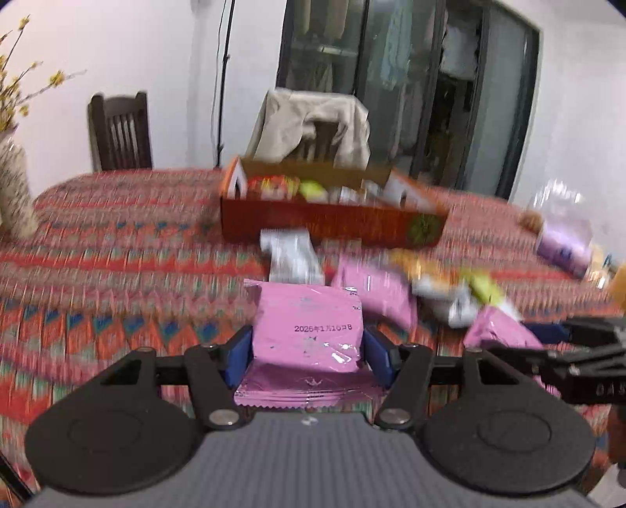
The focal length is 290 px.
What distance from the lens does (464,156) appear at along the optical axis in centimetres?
221.6

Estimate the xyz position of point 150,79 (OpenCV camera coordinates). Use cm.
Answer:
(-71.1, -80.0, 96.4)

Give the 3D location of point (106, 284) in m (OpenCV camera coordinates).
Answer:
(-0.226, 0.026, 0.266)

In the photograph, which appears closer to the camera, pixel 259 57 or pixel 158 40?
pixel 158 40

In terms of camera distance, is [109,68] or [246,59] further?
[246,59]

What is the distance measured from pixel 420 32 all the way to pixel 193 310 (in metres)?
2.73

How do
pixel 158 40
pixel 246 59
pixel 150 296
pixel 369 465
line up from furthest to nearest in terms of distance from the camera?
pixel 246 59, pixel 158 40, pixel 150 296, pixel 369 465

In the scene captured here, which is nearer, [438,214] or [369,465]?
[369,465]

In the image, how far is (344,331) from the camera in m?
0.14

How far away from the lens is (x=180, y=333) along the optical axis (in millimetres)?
231

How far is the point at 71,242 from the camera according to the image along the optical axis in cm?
32.2

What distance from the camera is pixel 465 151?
7.161ft

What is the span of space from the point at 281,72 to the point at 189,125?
0.71 metres

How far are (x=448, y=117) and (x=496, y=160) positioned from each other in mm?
1381

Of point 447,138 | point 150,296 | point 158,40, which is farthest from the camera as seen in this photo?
point 447,138

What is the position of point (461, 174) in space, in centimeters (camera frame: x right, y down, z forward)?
(134.9, -77.4, 230.6)

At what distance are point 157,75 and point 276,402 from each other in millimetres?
1476

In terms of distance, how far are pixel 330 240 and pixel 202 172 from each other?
0.42 metres

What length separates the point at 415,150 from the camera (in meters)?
2.07

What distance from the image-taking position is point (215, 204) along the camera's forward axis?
0.48 m

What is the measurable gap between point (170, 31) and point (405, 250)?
1.54 metres

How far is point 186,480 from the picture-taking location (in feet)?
0.12

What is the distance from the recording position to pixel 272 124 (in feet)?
3.94
